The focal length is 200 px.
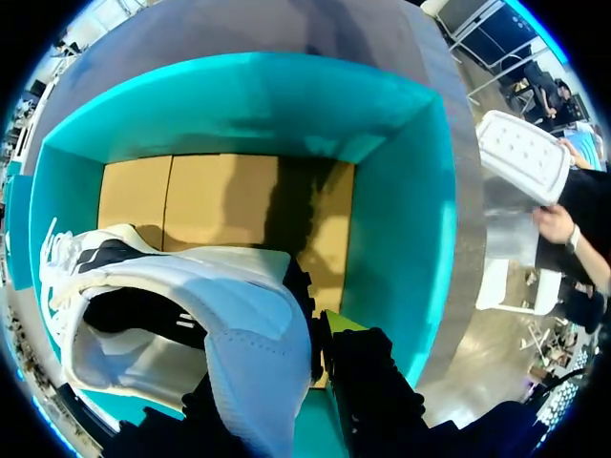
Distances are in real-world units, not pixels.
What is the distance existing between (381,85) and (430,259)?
0.288 feet

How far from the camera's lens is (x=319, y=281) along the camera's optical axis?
0.676 ft

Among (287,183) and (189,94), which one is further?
(287,183)

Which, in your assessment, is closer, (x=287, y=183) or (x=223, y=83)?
(x=223, y=83)

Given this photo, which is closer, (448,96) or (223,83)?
(223,83)

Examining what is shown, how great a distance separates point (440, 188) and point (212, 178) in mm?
202

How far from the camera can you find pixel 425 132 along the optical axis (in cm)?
8.4

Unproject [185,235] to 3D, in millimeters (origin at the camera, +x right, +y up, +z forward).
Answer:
(-129, -2, 193)

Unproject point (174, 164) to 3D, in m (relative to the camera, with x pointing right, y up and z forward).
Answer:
(-0.150, 0.080, 0.189)

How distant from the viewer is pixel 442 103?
0.235 ft

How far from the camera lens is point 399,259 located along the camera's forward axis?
0.361 feet

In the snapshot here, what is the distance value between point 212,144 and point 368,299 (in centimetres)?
19.7

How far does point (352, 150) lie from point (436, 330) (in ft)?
0.506

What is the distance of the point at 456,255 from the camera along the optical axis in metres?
0.228

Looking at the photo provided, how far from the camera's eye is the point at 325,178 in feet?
0.669

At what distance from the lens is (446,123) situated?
73 millimetres

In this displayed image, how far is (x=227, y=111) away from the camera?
11.0cm

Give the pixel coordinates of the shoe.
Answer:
(171,316)
